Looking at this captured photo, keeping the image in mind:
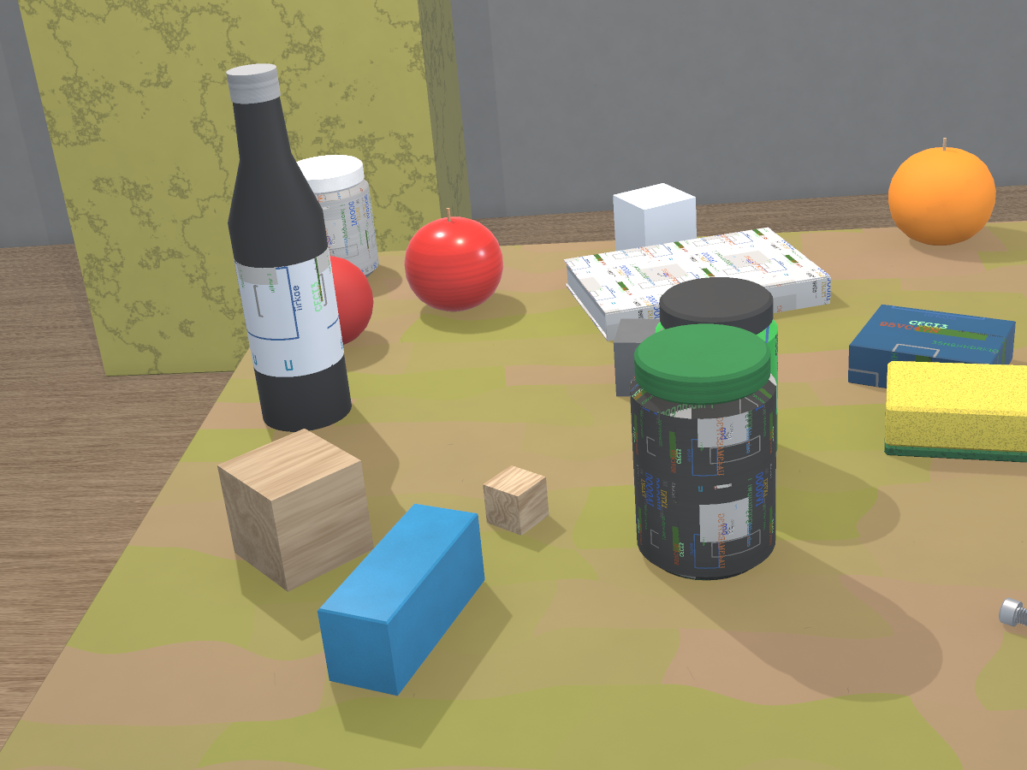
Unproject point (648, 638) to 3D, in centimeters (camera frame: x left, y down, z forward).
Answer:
(-6.5, 12.3, 65.5)

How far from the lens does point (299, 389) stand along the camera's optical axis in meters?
0.871

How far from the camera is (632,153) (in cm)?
388.3

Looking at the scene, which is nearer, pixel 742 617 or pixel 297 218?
pixel 742 617

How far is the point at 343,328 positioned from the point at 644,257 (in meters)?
0.249

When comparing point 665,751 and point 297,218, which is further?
point 297,218

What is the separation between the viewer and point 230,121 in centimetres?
286.7

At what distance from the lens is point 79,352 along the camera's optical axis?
3.317m

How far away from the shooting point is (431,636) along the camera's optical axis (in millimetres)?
656

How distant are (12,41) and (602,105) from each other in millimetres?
1684

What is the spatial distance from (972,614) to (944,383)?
19.1 cm

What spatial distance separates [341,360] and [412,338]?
0.129 meters

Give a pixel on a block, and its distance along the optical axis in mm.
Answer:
[653, 216], 1086 mm

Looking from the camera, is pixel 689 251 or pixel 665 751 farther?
pixel 689 251

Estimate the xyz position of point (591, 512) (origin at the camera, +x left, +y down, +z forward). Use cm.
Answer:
(-4.4, 7.2, 76.4)

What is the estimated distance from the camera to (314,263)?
2.772 feet

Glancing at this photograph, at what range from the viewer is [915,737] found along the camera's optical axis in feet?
1.894

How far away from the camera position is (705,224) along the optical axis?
378.6 cm
